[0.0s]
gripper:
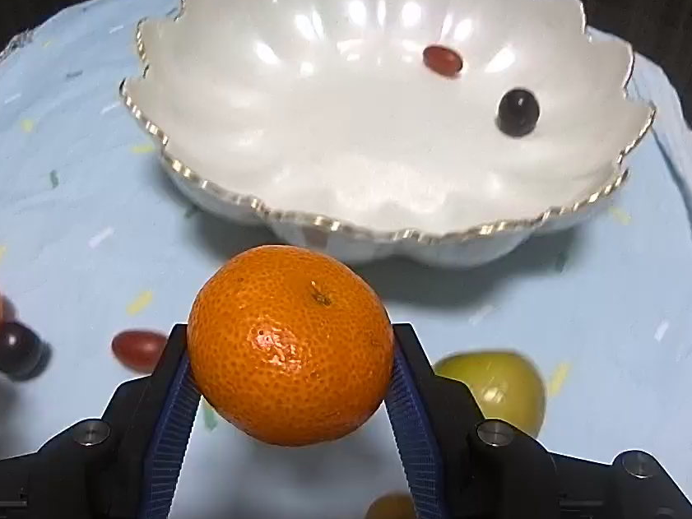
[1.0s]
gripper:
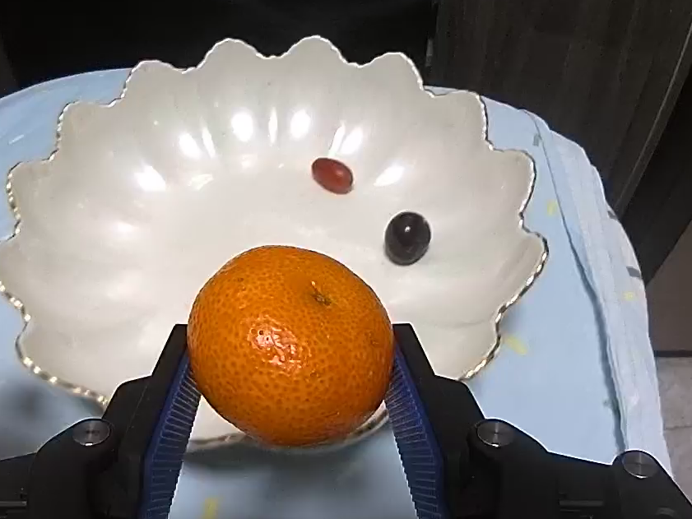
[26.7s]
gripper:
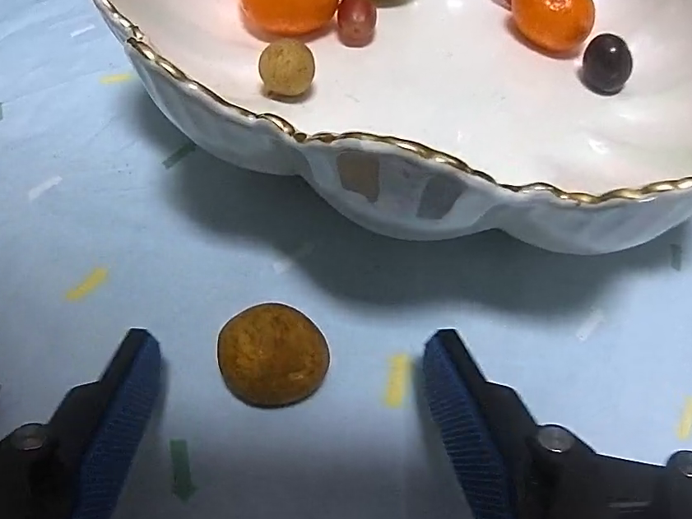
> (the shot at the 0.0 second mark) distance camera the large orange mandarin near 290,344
Approx. 9.2cm.
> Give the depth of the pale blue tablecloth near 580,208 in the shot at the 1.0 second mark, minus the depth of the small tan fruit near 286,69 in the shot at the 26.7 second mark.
12.1cm.
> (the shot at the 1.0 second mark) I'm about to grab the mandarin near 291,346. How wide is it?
Approx. 4.3cm.
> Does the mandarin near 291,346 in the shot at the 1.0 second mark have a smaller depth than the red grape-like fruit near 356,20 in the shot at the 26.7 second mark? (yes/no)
Yes.
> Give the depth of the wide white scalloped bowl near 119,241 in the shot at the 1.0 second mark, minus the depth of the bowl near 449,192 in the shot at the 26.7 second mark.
20.6cm.
